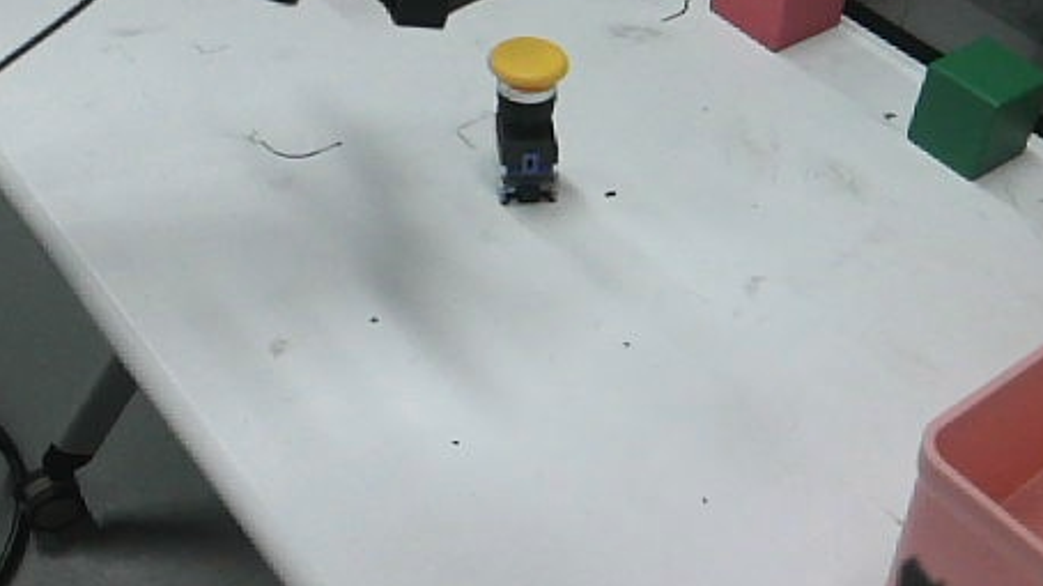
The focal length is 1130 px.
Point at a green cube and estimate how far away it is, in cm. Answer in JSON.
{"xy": [982, 95], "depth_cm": 59.5}
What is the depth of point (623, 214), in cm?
58.8
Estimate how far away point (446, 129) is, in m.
0.621
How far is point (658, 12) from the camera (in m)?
0.713
